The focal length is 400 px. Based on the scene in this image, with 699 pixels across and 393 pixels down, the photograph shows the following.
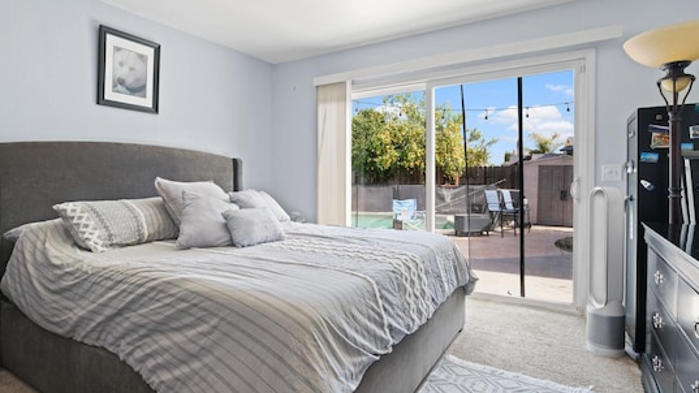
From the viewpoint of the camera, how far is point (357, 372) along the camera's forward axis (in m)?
1.37

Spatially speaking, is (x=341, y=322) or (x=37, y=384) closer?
(x=341, y=322)

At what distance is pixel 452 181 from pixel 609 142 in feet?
4.13

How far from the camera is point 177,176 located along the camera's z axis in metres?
3.27

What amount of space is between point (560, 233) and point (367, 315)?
102 inches

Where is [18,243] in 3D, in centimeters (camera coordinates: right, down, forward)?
(-184, 26, 215)

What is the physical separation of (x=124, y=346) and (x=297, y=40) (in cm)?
317

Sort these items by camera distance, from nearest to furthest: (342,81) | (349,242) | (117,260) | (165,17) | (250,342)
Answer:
(250,342) < (117,260) < (349,242) < (165,17) < (342,81)

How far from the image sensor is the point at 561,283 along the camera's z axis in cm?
353

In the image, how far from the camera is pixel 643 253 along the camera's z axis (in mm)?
2366

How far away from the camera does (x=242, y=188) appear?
4.01 meters

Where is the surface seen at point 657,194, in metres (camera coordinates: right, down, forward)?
(1.72, -0.01, 2.33)

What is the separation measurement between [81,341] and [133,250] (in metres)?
0.62

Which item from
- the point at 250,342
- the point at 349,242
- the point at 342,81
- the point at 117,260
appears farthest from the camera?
the point at 342,81

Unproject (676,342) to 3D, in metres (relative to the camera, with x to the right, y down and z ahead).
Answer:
(1.20, 0.54, 1.55)

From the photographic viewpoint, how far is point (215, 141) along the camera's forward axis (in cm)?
387

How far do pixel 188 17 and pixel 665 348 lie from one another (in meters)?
3.72

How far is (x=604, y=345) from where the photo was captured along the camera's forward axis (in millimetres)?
2535

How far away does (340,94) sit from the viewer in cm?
417

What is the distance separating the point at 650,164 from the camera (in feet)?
7.72

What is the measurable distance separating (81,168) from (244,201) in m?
1.11

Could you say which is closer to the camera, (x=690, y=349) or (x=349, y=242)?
(x=690, y=349)

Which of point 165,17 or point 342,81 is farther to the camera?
point 342,81
